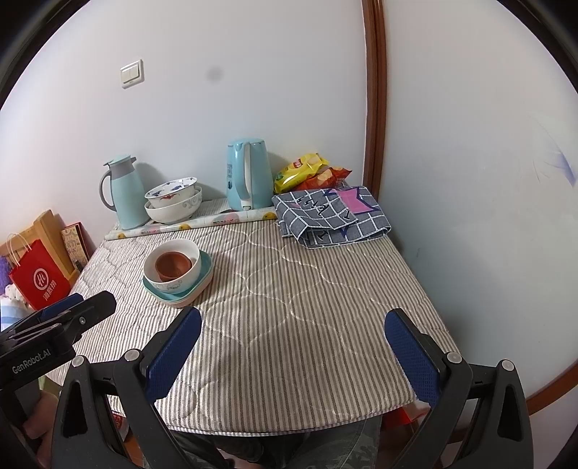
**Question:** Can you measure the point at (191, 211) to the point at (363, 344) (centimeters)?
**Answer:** I get 56.1 cm.

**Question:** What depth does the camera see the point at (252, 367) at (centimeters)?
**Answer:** Around 29.4 cm.

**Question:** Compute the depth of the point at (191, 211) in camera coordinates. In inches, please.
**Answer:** 23.6 in.

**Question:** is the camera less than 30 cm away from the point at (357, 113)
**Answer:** no

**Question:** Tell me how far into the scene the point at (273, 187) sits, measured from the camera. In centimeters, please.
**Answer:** It's roughly 66.2 cm from the lens.

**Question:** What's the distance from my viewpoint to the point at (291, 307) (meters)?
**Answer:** 0.382 m, roughly.

